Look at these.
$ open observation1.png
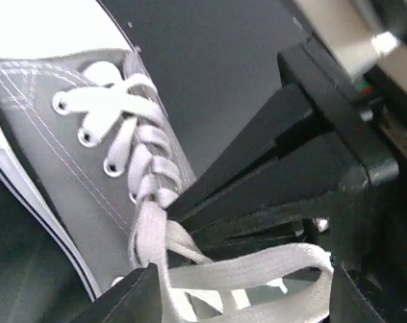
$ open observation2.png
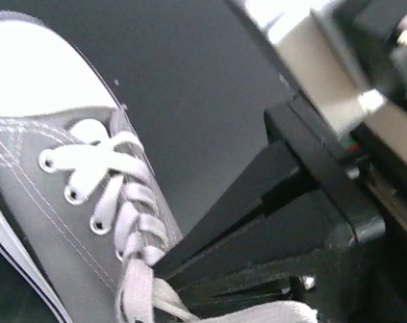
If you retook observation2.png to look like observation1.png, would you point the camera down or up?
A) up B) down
B
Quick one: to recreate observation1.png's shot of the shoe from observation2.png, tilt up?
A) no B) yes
A
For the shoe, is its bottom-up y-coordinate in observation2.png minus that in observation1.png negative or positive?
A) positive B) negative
B
